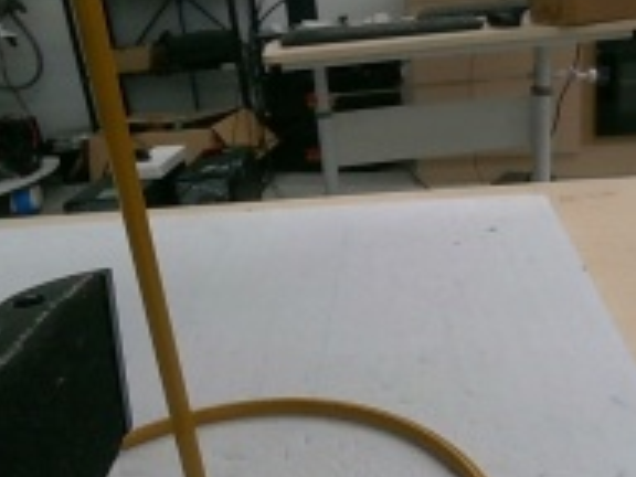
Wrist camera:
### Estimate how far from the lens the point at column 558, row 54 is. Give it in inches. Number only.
99.0

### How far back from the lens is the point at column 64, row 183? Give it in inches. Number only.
129.0

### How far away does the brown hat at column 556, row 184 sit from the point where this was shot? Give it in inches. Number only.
No brown hat in this image.

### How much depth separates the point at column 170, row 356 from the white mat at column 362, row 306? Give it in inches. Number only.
7.0

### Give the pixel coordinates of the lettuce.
Not visible.

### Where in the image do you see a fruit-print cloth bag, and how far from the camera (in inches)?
Fruit-print cloth bag not found.

